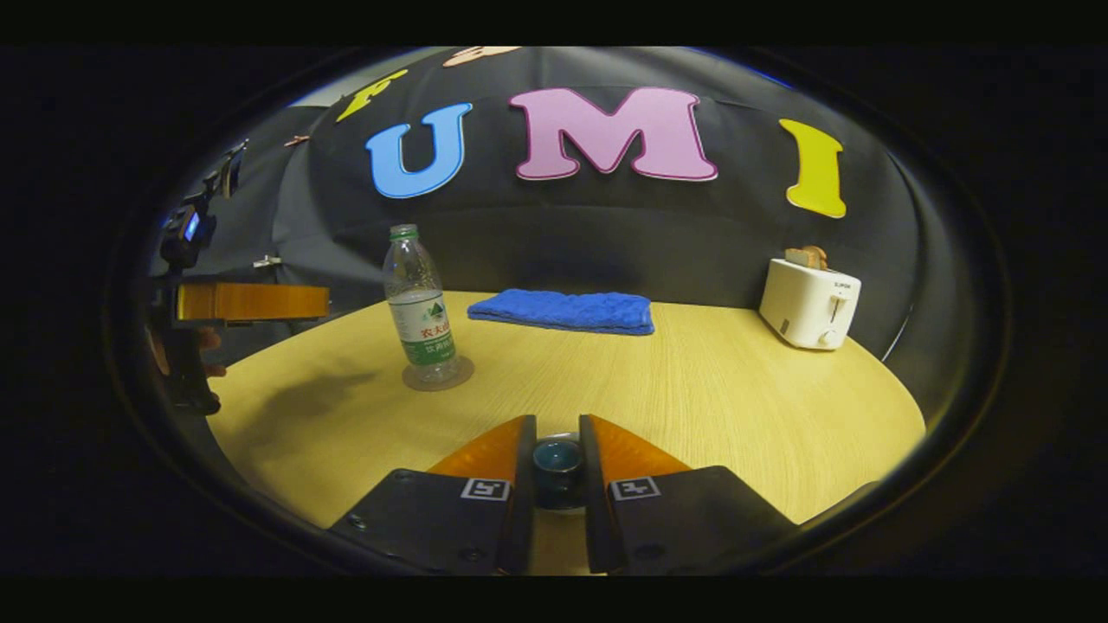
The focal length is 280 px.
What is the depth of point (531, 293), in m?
0.654
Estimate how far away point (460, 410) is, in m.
0.277
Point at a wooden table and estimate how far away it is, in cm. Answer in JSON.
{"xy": [711, 407], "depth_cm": 26.0}
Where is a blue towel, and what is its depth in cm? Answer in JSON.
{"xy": [564, 310], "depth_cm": 54.8}
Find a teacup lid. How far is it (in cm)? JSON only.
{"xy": [559, 456], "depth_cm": 10.7}
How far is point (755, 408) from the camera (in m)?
0.240
